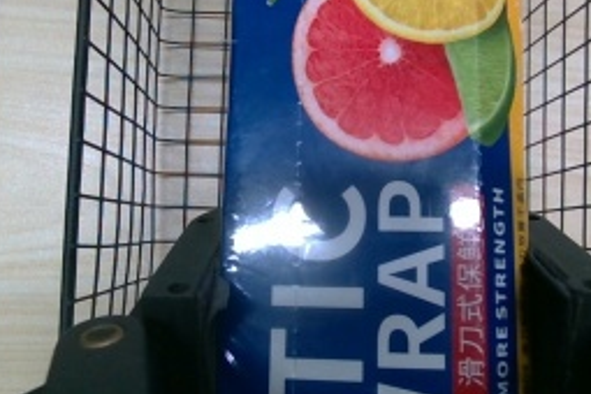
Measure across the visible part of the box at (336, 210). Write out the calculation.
Physical size ≈ 4.1 cm
Opposite edges: (225, 210), (524, 210)
Size in the image = 524 - 225 = 299 px
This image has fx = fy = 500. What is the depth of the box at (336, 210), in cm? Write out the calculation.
Distance = focal length · physical size / size in the image = 500 · 4.1 / 299 = 6.9 cm
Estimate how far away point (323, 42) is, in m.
0.072
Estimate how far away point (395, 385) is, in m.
0.065
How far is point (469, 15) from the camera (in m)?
0.073
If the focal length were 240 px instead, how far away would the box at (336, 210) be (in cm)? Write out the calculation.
Distance = focal length · physical size / size in the image = 240 · 4.1 / 299 = 3.3 cm
